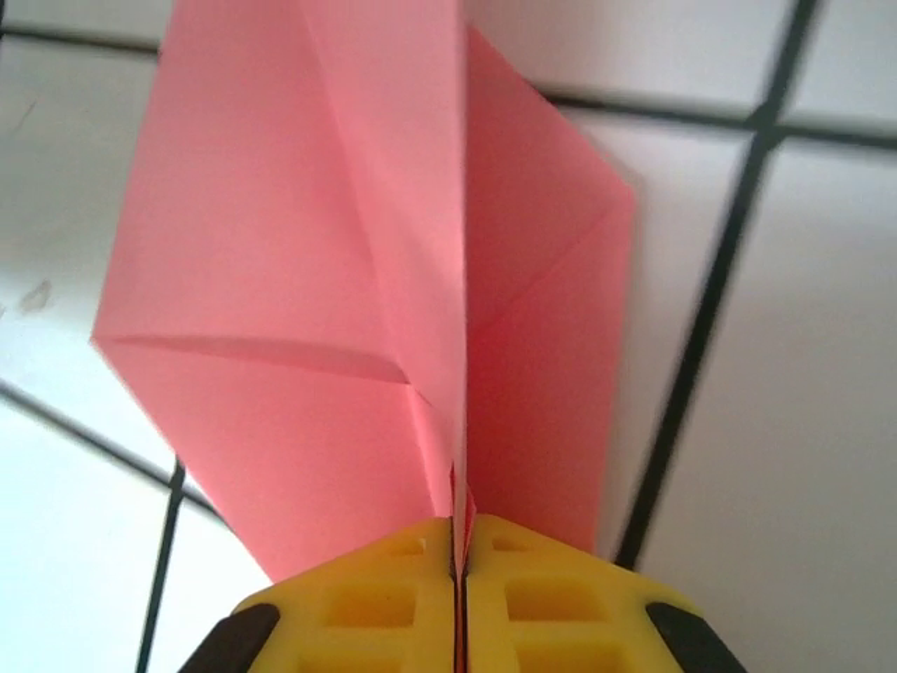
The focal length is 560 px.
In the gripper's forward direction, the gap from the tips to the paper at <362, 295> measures 3.5 cm.
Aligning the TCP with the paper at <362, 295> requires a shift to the left.
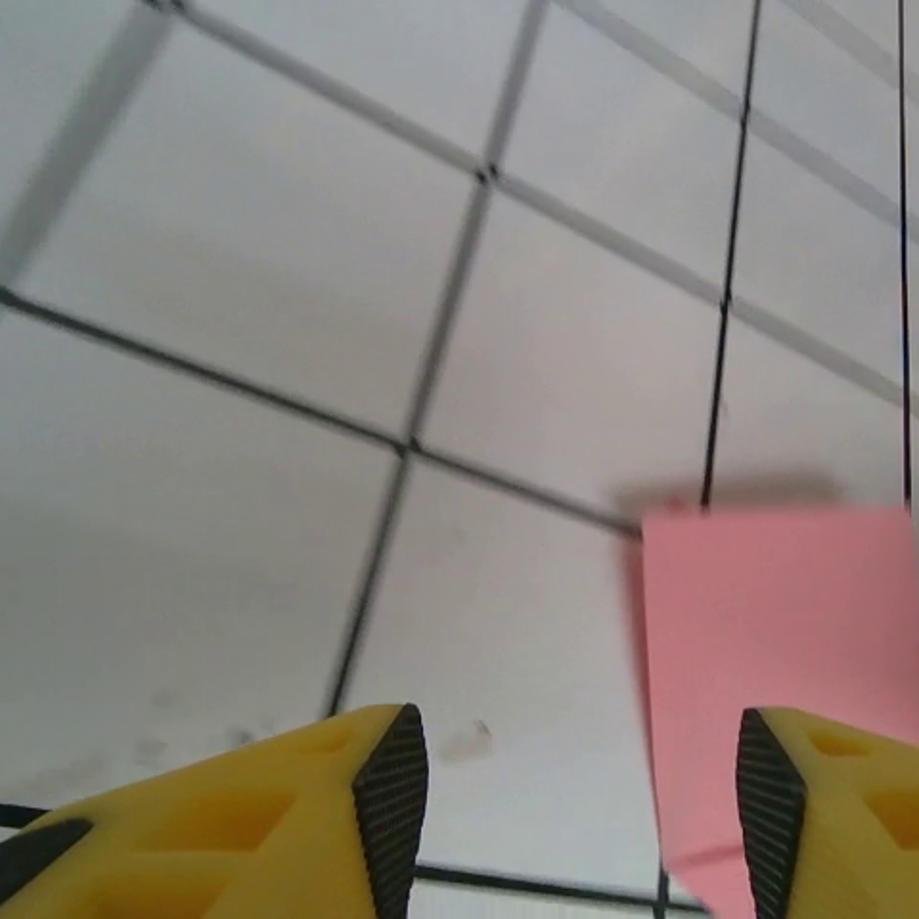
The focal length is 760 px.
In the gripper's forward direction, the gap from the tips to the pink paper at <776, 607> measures 11.7 cm.
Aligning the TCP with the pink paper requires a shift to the right.
